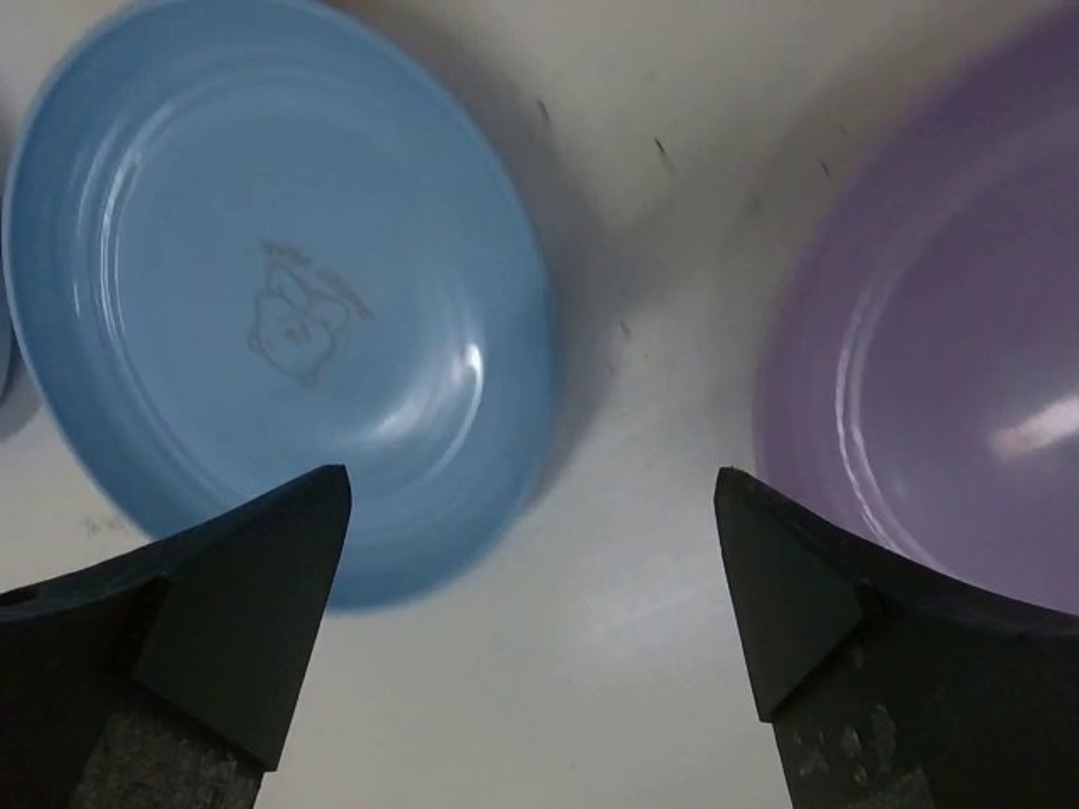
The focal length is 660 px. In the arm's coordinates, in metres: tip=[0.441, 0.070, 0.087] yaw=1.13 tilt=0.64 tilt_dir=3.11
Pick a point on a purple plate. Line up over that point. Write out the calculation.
Purple plate: pixel (946, 405)
Going straight down, the gripper lands at: (600, 400)
Gap right in the image ≈ 0.099 m
Gap up in the image ≈ 0.006 m
Image right, in the arm's axes = (cos(yaw), sin(yaw)) = (cos(1.13), sin(1.13)) = (0.427, 0.904)
Image up, in the arm's axes = (-sin(yaw), cos(yaw)) = (-0.904, 0.427)
Move = gap right × image right + gap up × image up = 0.099 × (0.427, 0.904) + 0.006 × (-0.904, 0.427) = (0.037, 0.092) m
New position = tip + move = (0.441, 0.070) + (0.037, 0.092) = (0.478, 0.162) m
Distance to move = √(0.037² + 0.092²) = 0.099 m
Lined up before moving (within 0.02 m)? 0.099 ≥ 0.02, so no
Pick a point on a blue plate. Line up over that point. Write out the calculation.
Blue plate: pixel (272, 322)
Going straight down, the gripper lands at: (600, 400)
Gap right in the image ≈ -0.119 m
Gap up in the image ≈ 0.020 m
Image right, in the arm's axes = (cos(yaw), sin(yaw)) = (cos(1.13), sin(1.13)) = (0.427, 0.904)
Image up, in the arm's axes = (-sin(yaw), cos(yaw)) = (-0.904, 0.427)
Move = gap right × image right + gap up × image up = -0.119 × (0.427, 0.904) + 0.020 × (-0.904, 0.427) = (-0.069, -0.099) m
New position = tip + move = (0.441, 0.070) + (-0.069, -0.099) = (0.372, -0.029) m
Distance to move = √((-0.069)² + (-0.099)²) = 0.121 m
Lined up before moving (within 0.02 m)? 0.121 ≥ 0.02, so no
